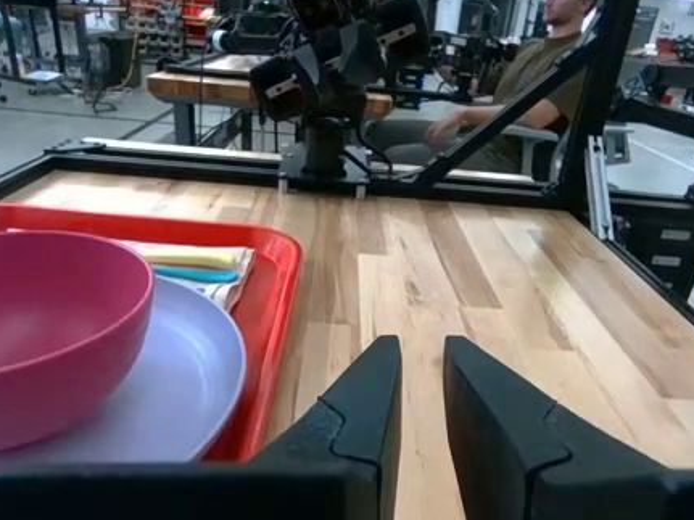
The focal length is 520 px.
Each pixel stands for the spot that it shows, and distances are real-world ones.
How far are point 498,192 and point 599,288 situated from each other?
0.880 ft

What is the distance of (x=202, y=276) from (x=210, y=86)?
4.629ft

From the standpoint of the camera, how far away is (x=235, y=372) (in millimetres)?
310

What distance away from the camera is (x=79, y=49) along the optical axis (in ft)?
15.14

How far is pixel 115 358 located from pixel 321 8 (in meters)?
0.42

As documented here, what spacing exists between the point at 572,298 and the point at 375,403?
48.2 cm

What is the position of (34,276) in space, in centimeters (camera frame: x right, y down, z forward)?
(-19.2, 1.0, 33.3)

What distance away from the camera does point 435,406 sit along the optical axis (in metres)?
0.34

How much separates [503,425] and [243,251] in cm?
45.5

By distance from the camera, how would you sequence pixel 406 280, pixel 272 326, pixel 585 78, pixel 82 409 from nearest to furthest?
pixel 82 409
pixel 272 326
pixel 406 280
pixel 585 78

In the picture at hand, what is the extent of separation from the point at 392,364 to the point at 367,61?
19.27 inches

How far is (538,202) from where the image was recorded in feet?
2.48

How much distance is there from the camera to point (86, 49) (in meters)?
4.58

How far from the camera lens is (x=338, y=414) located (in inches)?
2.78

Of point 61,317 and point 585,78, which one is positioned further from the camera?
point 585,78

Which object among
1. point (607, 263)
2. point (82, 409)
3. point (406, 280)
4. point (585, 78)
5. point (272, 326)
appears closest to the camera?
point (82, 409)

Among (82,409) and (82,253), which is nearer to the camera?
(82,409)

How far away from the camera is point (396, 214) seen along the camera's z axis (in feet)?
2.26

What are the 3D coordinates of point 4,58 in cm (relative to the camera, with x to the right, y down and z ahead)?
(-288.7, -169.8, 460.3)

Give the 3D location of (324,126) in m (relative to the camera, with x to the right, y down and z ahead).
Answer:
(-0.030, -0.183, 0.726)

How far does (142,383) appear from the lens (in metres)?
0.33

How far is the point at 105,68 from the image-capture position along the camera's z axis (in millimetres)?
4657

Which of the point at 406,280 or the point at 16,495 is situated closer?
the point at 16,495
